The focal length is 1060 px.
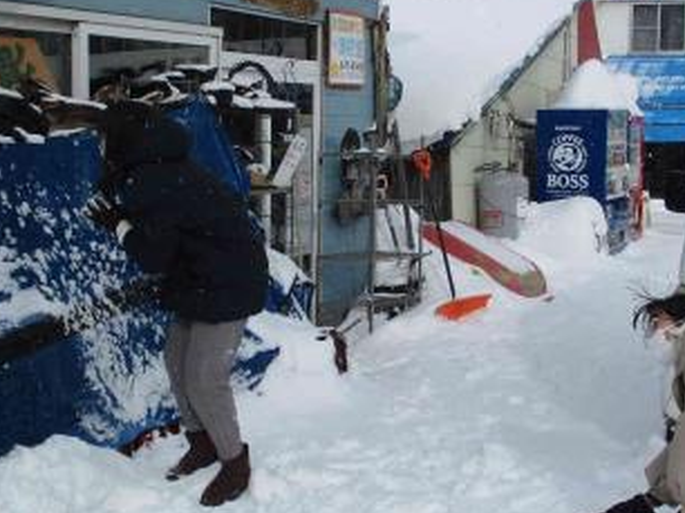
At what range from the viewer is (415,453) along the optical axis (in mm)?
5738

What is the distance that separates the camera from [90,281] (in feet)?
17.5

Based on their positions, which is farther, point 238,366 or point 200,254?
point 238,366

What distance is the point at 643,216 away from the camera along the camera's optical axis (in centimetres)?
2048

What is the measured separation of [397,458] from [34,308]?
203 cm

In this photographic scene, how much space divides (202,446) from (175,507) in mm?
492

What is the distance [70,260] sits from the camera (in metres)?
5.20

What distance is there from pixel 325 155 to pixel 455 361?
103 inches

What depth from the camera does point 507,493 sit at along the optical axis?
203 inches

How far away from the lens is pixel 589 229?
14.9 metres

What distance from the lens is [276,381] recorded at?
21.5 feet

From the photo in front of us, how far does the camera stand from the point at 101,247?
5.46 meters

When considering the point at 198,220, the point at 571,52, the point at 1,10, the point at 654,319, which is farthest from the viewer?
the point at 571,52

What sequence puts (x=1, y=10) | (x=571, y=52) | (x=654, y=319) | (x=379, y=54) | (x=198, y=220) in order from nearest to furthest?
(x=654, y=319)
(x=198, y=220)
(x=1, y=10)
(x=379, y=54)
(x=571, y=52)

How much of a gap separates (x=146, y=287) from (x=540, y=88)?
45.4 ft

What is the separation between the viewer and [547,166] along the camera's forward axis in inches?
656

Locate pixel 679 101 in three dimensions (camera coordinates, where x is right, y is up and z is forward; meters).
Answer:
(8.70, 3.99, 27.37)

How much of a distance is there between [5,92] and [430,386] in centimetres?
356

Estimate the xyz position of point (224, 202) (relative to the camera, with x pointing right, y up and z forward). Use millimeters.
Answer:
(-534, 245, 4829)

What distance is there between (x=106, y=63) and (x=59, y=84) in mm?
479

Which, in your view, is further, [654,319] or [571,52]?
[571,52]

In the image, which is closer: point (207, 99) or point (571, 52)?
point (207, 99)

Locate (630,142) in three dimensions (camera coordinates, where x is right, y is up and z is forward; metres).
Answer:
(4.98, 1.98, 18.36)
